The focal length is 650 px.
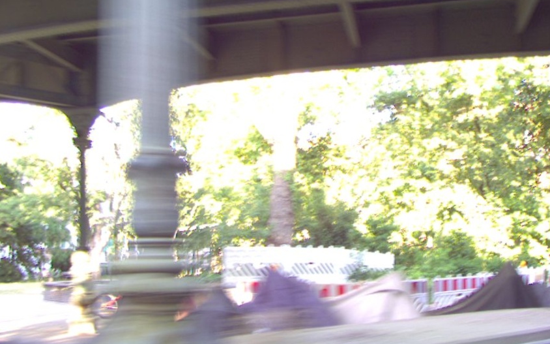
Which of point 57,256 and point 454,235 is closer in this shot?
point 454,235

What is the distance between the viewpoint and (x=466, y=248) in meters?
23.4

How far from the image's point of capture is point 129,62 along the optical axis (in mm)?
2680

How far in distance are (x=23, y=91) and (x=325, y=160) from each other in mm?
30372

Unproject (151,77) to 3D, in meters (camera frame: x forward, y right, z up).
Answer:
(2.63, -0.49, 0.36)

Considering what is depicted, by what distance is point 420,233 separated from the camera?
78.3 feet

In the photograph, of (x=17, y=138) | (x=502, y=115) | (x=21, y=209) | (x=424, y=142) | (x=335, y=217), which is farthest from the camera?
(x=17, y=138)

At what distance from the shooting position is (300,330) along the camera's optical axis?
568cm

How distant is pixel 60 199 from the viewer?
46063 millimetres

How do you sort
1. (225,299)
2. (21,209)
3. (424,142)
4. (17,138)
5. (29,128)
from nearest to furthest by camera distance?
1. (225,299)
2. (424,142)
3. (21,209)
4. (17,138)
5. (29,128)

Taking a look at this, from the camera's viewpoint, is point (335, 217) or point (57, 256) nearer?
point (335, 217)

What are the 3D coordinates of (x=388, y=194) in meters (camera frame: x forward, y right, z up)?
(24.70, 4.33, -0.83)

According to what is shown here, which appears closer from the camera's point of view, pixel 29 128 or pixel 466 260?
pixel 466 260

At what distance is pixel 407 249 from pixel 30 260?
1684 inches

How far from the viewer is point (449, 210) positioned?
24008mm

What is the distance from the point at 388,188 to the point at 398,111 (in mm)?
6542

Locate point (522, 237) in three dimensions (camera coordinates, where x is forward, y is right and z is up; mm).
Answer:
(29314, 11197, -2896)

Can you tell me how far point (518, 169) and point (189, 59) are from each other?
28.0m

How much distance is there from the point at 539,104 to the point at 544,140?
7012 millimetres

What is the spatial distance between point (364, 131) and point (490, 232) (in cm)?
2080

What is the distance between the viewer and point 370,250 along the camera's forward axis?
18.9 metres

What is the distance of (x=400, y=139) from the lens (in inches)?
1029

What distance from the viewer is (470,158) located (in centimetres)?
2532
